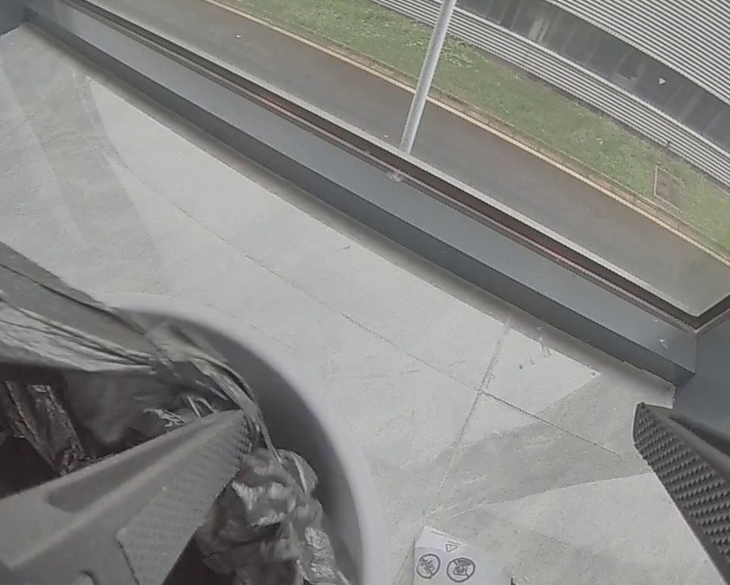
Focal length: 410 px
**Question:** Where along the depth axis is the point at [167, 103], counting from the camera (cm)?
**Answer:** 55.5 cm

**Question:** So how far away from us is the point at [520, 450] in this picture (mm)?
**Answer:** 411 mm

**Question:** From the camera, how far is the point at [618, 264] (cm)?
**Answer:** 46.4 cm

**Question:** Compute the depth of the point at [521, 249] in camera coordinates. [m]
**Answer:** 0.472 m

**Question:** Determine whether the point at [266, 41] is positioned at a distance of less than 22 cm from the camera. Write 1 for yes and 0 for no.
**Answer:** 0

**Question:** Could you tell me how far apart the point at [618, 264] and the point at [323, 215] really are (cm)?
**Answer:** 39.1 cm

